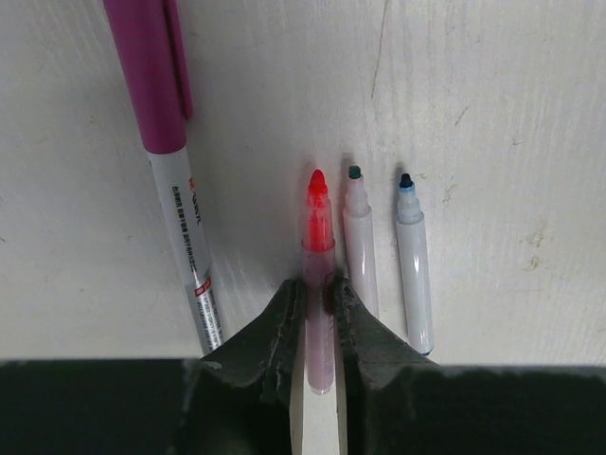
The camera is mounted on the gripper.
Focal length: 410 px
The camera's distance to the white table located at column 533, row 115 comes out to 116 millimeters.
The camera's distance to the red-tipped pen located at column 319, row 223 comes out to 128 millimeters.
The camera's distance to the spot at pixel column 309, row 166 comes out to 122 millimeters.
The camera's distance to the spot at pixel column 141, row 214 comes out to 129 millimeters.
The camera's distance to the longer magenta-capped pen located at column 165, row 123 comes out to 102 millimeters.
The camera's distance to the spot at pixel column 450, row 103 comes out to 113 millimeters.
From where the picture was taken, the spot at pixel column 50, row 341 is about 160 millimeters away.
